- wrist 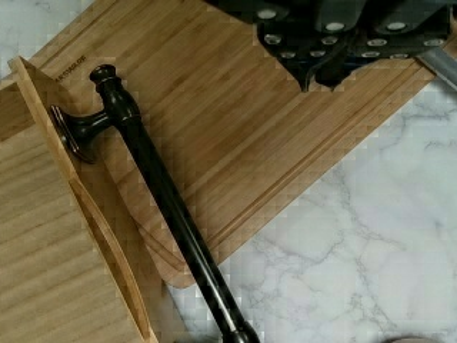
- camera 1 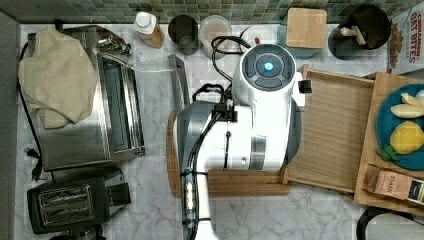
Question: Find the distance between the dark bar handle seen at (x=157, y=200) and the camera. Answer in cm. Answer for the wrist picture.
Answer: 38.3 cm

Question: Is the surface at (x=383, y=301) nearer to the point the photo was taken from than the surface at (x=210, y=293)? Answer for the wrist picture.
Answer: no

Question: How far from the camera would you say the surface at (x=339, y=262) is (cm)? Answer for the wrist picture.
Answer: 43.6 cm

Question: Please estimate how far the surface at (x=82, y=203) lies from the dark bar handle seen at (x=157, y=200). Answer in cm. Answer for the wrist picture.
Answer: 6.3 cm

